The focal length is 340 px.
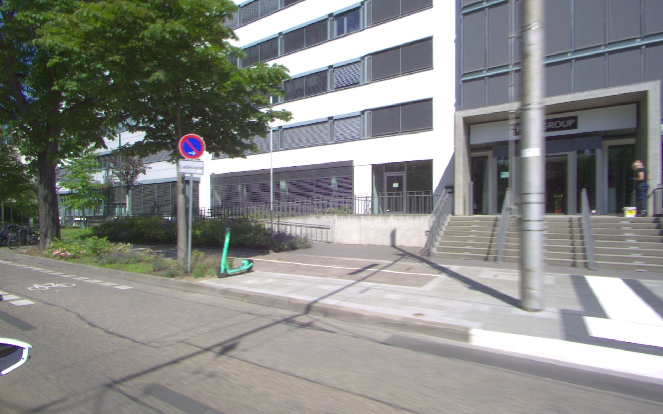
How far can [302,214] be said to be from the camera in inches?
762

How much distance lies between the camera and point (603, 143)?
45.8 ft

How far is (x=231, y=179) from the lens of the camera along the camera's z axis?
2564 centimetres

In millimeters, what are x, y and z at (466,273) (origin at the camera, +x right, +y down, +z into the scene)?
(3268, 1407, 8225)

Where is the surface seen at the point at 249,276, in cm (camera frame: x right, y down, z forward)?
(-199, 147, 820)

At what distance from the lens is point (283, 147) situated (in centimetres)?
2308

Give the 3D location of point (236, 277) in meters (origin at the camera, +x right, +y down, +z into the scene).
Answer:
(-2.30, 1.47, 8.15)

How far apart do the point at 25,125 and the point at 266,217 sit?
10.3 metres

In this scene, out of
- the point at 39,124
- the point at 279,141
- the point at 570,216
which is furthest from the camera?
the point at 279,141

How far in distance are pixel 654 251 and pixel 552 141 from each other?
269 inches

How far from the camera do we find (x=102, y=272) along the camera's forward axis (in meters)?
9.63

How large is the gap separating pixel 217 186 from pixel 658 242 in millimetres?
26641

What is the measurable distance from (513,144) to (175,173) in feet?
45.2

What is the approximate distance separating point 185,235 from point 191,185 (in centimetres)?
1149

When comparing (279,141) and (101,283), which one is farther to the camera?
(279,141)

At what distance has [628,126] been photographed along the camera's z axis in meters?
11.6

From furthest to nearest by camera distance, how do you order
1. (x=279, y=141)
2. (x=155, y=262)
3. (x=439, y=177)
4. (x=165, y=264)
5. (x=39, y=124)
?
1. (x=279, y=141)
2. (x=439, y=177)
3. (x=39, y=124)
4. (x=155, y=262)
5. (x=165, y=264)

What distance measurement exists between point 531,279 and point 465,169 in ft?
40.4

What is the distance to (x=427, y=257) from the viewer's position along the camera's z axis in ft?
35.5

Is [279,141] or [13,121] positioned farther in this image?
[279,141]

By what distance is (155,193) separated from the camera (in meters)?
28.5

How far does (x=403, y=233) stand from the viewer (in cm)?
1400
